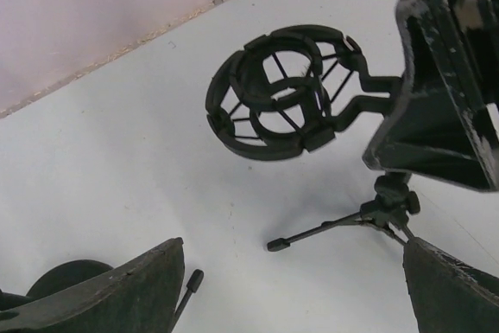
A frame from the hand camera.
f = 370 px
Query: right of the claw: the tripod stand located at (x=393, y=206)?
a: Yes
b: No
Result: a
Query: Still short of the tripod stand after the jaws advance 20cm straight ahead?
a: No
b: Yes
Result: a
